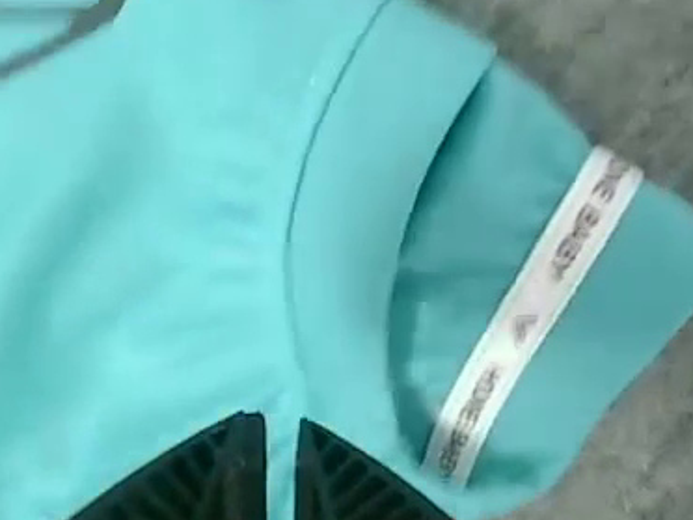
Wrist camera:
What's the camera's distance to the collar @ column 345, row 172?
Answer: Close to 15.7 cm.
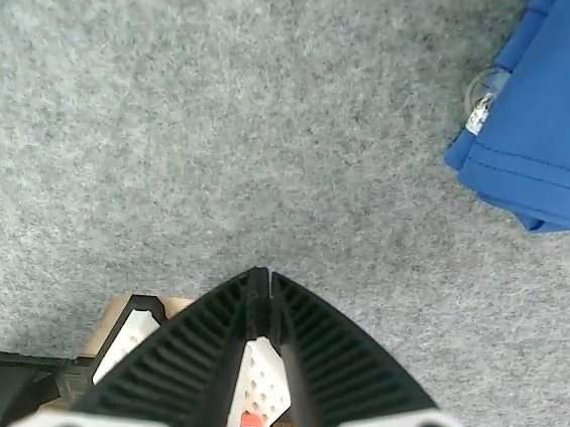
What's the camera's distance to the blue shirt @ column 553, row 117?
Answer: Close to 15.3 cm.
